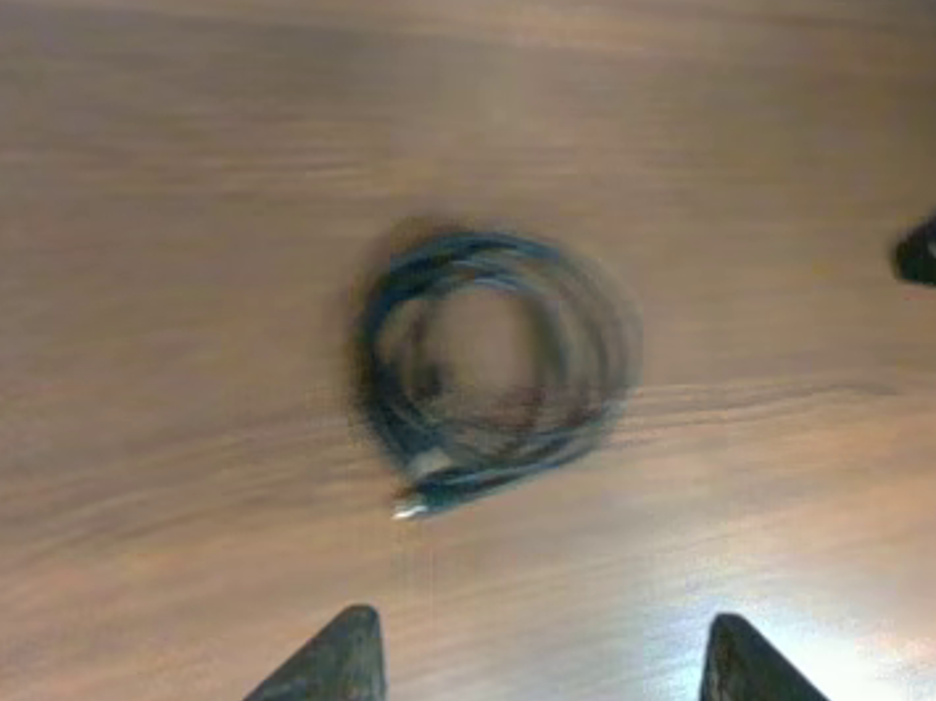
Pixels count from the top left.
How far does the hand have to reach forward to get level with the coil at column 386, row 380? The coil at column 386, row 380: 34.5 cm.
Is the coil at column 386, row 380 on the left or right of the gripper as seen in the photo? Left, that's it.
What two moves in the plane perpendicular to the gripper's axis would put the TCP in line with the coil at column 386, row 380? It's 9.6 cm to the left and 14.8 cm down.
